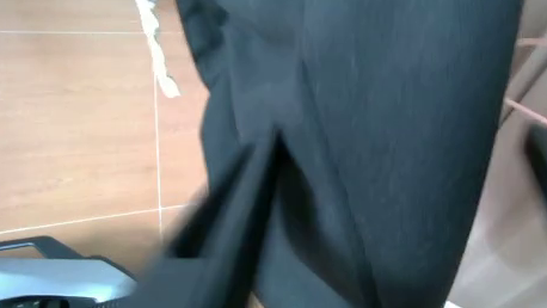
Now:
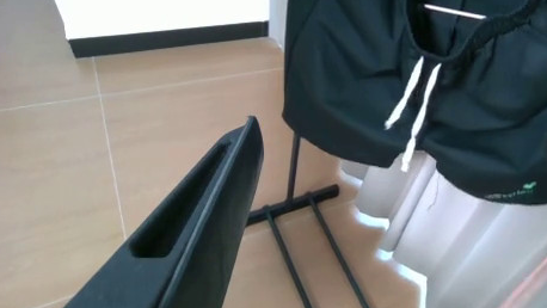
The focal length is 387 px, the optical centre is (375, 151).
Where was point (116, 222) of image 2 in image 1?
[152, 155]
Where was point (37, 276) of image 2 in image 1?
[74, 193]
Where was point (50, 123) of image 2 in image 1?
[105, 51]
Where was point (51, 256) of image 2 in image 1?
[89, 176]
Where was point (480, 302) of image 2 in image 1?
[498, 298]
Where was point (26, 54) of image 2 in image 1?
out of view
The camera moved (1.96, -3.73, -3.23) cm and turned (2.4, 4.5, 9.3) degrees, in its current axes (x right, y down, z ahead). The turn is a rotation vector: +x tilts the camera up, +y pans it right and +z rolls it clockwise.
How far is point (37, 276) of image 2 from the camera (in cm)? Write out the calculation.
Match in image 1: (74, 193)
Lens distortion: too large to triangulate
Depth ≈ 103.6 cm
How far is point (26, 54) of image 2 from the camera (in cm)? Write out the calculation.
Match in image 1: out of view, so can't triangulate
Depth ≈ 152.5 cm
